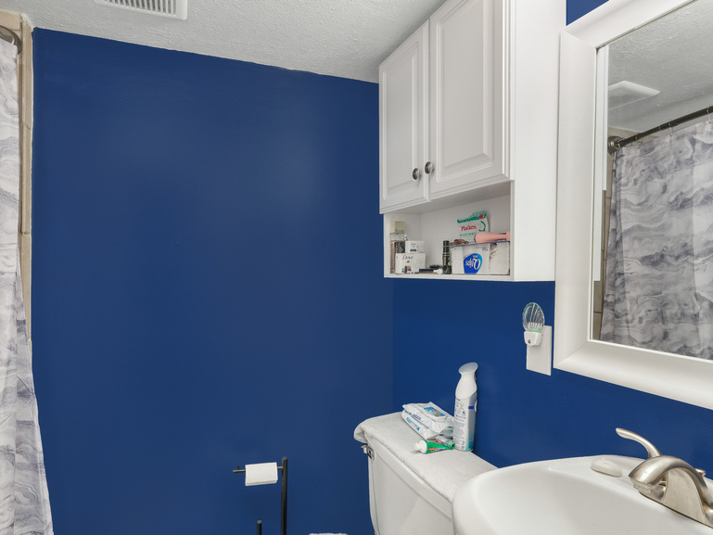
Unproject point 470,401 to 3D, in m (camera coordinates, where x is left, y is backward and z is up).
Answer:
(-0.39, -1.48, -0.46)

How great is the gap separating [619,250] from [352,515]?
5.46 feet

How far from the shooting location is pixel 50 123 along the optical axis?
1547 mm

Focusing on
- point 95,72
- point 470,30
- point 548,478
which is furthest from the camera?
point 95,72

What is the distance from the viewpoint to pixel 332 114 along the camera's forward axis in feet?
6.42

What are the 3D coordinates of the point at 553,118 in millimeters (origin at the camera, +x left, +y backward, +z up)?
(-526, -1168, 400)

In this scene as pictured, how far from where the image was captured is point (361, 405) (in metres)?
2.02

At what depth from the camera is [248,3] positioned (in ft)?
4.61

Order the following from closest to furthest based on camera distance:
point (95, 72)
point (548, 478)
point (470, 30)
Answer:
point (548, 478) < point (470, 30) < point (95, 72)

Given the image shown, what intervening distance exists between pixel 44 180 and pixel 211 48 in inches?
32.9

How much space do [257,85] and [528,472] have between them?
1730 mm

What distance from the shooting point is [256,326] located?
72.5 inches

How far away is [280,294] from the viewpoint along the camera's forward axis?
188 cm

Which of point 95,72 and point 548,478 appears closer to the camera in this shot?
point 548,478

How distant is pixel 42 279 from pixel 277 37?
129cm

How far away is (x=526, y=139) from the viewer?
1.13 meters

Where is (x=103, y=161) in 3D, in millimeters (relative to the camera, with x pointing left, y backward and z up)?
(1003, -1616, 417)

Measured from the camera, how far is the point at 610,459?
1001 millimetres

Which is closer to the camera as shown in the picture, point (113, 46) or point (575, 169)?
point (575, 169)

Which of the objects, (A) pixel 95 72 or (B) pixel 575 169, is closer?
(B) pixel 575 169

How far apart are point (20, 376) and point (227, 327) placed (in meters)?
0.73

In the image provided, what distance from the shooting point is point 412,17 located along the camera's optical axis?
1491 millimetres

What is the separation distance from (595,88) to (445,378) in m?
1.11
